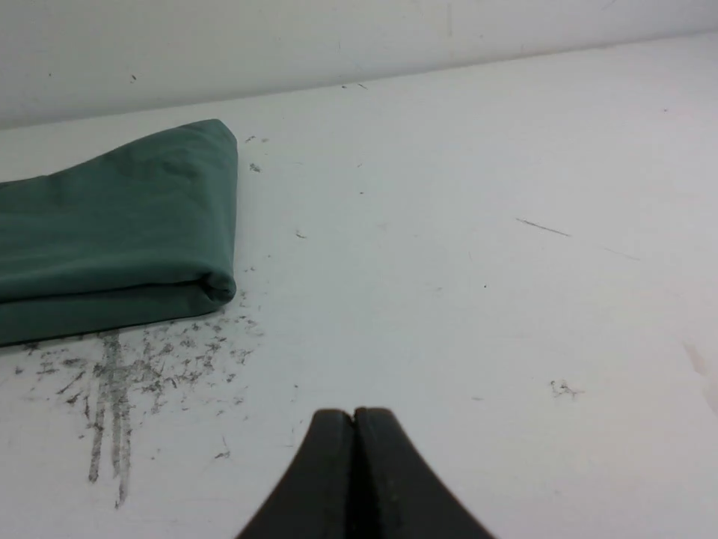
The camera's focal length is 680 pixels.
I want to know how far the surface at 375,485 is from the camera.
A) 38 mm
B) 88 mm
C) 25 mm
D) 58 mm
B
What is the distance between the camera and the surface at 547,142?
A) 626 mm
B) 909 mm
A
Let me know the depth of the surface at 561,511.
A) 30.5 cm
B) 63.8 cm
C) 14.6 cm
A
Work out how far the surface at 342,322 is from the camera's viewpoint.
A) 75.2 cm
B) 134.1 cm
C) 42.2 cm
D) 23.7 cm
C
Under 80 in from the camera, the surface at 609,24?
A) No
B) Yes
B
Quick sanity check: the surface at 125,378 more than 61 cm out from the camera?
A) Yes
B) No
B
